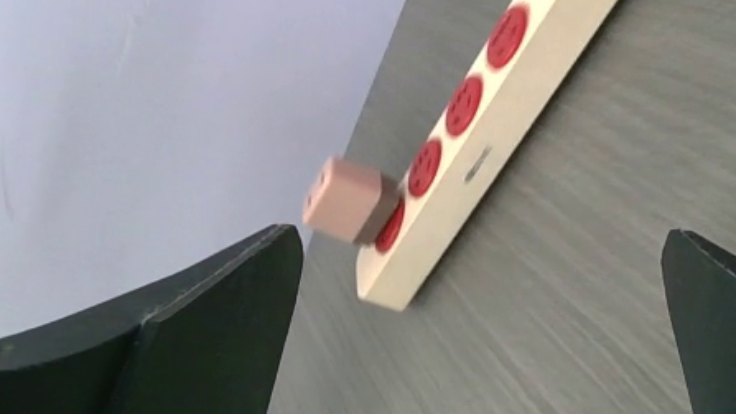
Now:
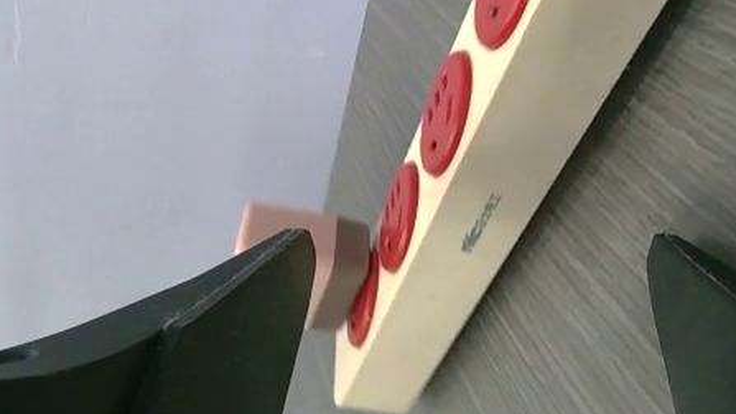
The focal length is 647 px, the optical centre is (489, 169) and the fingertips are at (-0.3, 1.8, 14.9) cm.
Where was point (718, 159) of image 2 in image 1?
[619, 138]
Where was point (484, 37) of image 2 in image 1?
[492, 63]
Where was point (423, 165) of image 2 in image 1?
[447, 133]
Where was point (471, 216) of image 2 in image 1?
[474, 158]
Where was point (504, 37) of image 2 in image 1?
[503, 65]
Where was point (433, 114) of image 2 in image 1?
[456, 106]
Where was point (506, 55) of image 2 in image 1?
[503, 74]
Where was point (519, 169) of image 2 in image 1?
[502, 133]
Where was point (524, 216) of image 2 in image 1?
[501, 162]
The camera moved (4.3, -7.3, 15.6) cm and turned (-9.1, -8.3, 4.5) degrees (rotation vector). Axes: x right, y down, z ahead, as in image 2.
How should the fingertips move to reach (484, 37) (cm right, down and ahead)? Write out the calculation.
Match in image 1: (492, 63)
Lens distortion: small
With the camera's turn undone = (492, 63) rotated by (9.1, 8.3, -4.5) degrees = (576, -52)
Disparity in x = 576 - 484 = 92 px
Pixels from centre = 576 - 489 = 87 px
Depth = (focal length × move right - pixels from centre × move ahead) / disparity = (647 × 4.3 - 87 × 15.6) / 92 = (2782.1 - 1357.2) / 92 = 1424.9 / 92 = 15.5 cm
Right of the camera = (x - centre x) × depth / focal length = (484 - 489) × 15.5 / 647 = -0.1 cm
Down from the camera = (y - centre y) × depth / focal length = (37 - 169) × 15.5 / 647 = -3.2 cm
From the fingertips = (right, down, depth) - fingertips = (-0.1, -3.2, 15.5) - (-0.3, 1.8, 14.9) = (0.2, -5.0, 0.6) cm
Between the fingers? no
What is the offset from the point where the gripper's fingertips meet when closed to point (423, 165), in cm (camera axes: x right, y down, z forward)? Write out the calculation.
Match in image 1: (447, 133)
Lens distortion: small
With the camera's turn undone = (447, 133) rotated by (9.1, 8.3, -4.5) degrees = (534, 28)
Disparity in y = 28 - 165 = -137 px
Pixels from centre = 28 - 169 = -141 px
Depth = (focal length × move down - pixels from centre × move ahead) / disparity = (647 × (-7.3) - (-141) × 15.6) / (-137) = (-4723.1 - (-2199.6)) / (-137) = -2523.5 / (-137) = 18.4 cm
Right of the camera = (x - centre x) × depth / focal length = (423 - 489) × 18.4 / 647 = -1.9 cm
Down from the camera = (y - centre y) × depth / focal length = (165 - 169) × 18.4 / 647 = -0.1 cm
From the fingertips = (right, down, depth) - fingertips = (-1.9, -0.1, 18.4) - (-0.3, 1.8, 14.9) = (-1.6, -1.9, 3.5) cm
Between the fingers? no
